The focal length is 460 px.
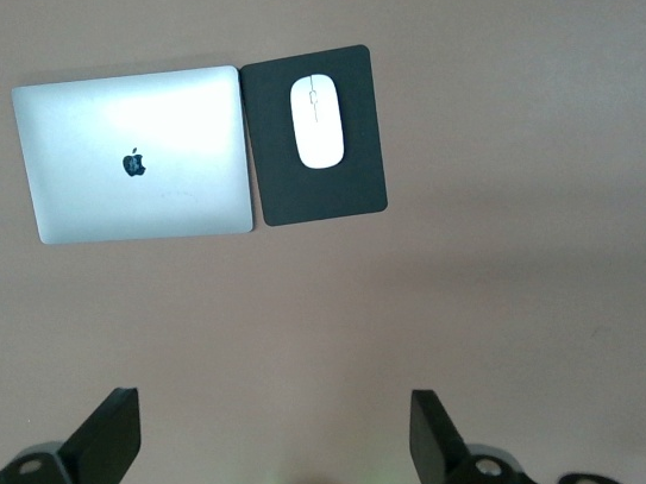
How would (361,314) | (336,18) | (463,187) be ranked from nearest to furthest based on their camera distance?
(336,18) < (463,187) < (361,314)

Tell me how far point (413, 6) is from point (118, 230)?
0.47 m

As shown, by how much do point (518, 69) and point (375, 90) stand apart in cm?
17.3

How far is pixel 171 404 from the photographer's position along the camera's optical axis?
676mm

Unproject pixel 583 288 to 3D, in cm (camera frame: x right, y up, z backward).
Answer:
(34.2, -6.1, -61.7)

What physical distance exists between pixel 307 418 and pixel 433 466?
58.3 cm

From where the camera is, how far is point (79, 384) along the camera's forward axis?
0.67 meters

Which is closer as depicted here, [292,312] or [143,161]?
[143,161]

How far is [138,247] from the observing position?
0.62m

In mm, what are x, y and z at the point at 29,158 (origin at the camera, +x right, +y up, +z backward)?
(-396, 112, -600)

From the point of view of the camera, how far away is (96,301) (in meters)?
0.65

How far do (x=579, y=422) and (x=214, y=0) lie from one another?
2.448 feet

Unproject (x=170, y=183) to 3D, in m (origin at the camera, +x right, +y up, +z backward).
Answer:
(-0.200, 0.077, -0.596)

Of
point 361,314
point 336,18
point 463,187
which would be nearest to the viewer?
point 336,18

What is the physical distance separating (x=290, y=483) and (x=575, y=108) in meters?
0.65

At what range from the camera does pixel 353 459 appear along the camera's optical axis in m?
0.69

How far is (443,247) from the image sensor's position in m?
0.61

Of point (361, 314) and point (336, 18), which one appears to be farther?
point (361, 314)

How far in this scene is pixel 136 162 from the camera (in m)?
0.59

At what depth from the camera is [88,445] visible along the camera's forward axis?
0.11 meters

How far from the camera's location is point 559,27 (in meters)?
0.55

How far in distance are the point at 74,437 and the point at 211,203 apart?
503 mm

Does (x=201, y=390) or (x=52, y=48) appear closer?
(x=52, y=48)
